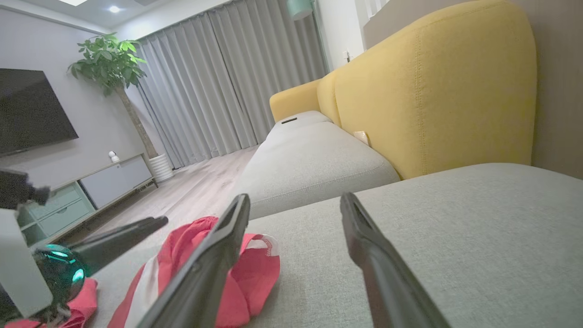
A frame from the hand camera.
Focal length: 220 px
The garment at (255, 274) from the spot at pixel (378, 97), distance, in cm?
Answer: 67.7 cm.
The spot at pixel (507, 37) from the spot at pixel (149, 126), distance, in cm?
Answer: 425.2 cm.
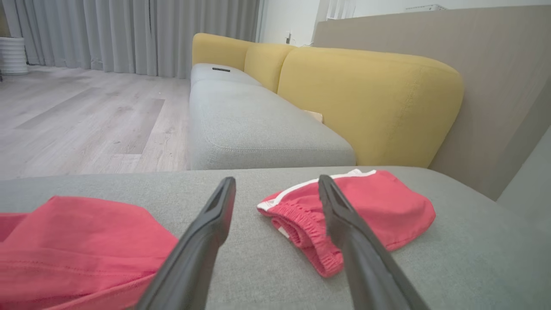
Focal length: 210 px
The yellow backrest at (370, 98) from the spot at pixel (196, 225), distance, in cm?
Answer: 84.9 cm.
The spot at pixel (450, 40) from the spot at pixel (217, 69), distance, in cm?
Answer: 165.6 cm.
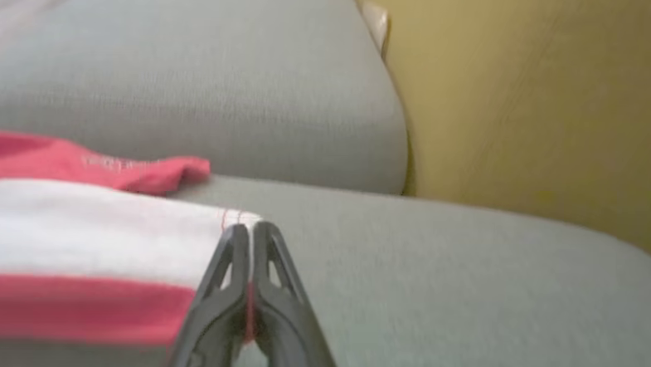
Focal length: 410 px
The spot at pixel (78, 353) from the spot at pixel (341, 350), distance, in cm?
Answer: 12.5 cm.
The spot at pixel (164, 14) from the spot at pixel (618, 78), distance, in cm?
Answer: 53.4 cm.
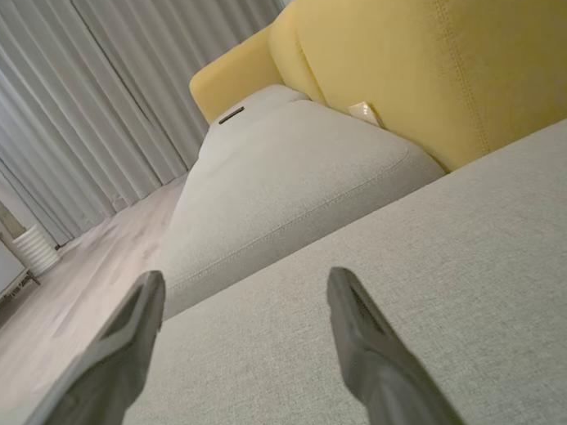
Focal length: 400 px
The curtains at (109, 70) from the spot at pixel (497, 244), distance, in cm?
Answer: 385.9 cm.
The spot at pixel (65, 212) from the spot at pixel (29, 73), distance, in cm?
Answer: 129.7 cm.
